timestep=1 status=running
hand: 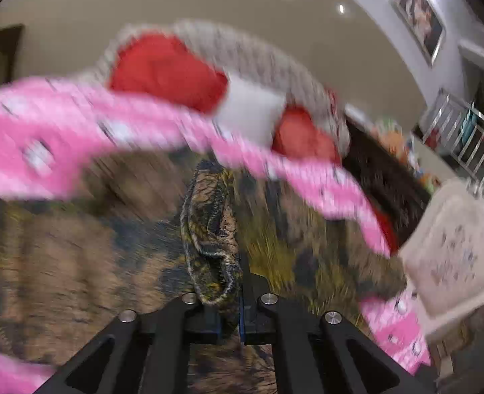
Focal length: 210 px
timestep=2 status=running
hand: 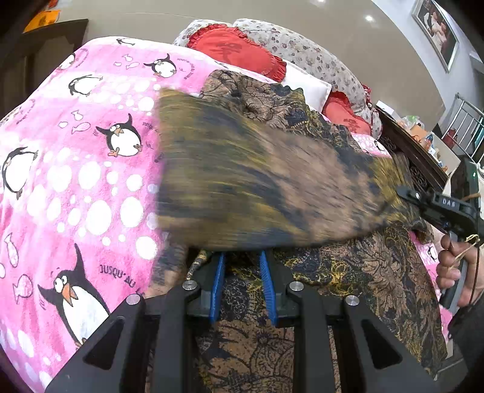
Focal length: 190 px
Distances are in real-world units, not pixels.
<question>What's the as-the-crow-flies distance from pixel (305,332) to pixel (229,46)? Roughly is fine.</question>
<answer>85 cm.</answer>
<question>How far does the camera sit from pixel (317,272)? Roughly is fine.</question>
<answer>13 cm.</answer>
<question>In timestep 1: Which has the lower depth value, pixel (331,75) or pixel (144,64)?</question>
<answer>Pixel (144,64).</answer>
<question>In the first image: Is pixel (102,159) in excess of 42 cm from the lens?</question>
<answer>No.</answer>
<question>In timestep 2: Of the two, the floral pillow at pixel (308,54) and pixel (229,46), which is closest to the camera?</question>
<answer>Pixel (229,46).</answer>
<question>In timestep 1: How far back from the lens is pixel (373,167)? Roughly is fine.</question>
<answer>109 cm.</answer>
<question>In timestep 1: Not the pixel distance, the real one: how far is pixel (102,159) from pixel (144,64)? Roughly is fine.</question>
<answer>56 cm.</answer>
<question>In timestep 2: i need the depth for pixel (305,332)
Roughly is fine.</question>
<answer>5 cm.</answer>
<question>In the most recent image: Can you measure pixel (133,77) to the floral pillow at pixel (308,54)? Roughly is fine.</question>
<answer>92 cm.</answer>
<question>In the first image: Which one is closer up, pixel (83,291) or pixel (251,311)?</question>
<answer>Pixel (251,311).</answer>
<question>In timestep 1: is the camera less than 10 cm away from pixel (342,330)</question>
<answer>Yes.</answer>
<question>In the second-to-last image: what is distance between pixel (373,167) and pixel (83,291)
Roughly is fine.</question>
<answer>138 cm.</answer>
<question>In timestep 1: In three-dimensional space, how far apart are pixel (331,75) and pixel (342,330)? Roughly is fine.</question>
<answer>145 cm.</answer>
